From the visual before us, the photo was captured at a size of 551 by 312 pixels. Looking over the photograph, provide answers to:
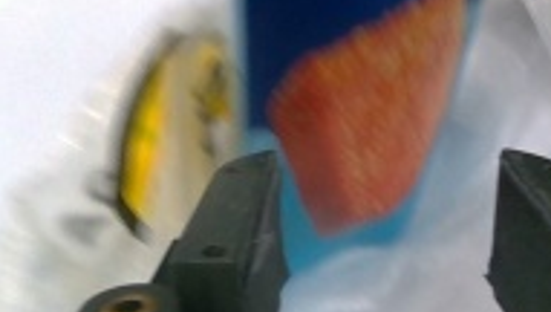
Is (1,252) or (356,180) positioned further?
(1,252)

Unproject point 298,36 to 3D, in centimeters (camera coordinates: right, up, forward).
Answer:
(0.5, 2.5, 13.2)

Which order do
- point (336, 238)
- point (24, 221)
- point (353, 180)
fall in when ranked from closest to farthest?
point (353, 180) < point (336, 238) < point (24, 221)

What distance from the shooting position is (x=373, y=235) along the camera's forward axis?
0.711 feet

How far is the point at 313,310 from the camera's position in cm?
20.8

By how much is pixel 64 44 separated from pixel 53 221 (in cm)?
10.0

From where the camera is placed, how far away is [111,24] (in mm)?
307

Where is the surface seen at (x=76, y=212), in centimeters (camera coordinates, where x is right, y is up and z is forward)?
(-7.2, -2.1, 23.5)

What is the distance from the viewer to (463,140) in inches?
10.35

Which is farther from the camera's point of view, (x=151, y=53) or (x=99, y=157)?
(x=99, y=157)

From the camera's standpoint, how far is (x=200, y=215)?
0.275ft

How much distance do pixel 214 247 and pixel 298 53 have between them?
0.069 meters

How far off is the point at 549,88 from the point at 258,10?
0.697ft

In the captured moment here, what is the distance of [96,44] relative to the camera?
0.975 feet

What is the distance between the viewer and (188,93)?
22.0 centimetres

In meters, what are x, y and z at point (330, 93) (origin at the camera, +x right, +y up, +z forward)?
(0.013, 0.015, 0.151)

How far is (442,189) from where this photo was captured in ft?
0.803

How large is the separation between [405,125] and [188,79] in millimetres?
81

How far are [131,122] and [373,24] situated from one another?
96 millimetres

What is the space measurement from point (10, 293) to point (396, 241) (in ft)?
0.436

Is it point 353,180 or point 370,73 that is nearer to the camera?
point 370,73

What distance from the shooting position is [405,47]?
158 millimetres

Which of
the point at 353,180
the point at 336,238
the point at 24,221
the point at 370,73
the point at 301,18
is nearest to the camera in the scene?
the point at 301,18
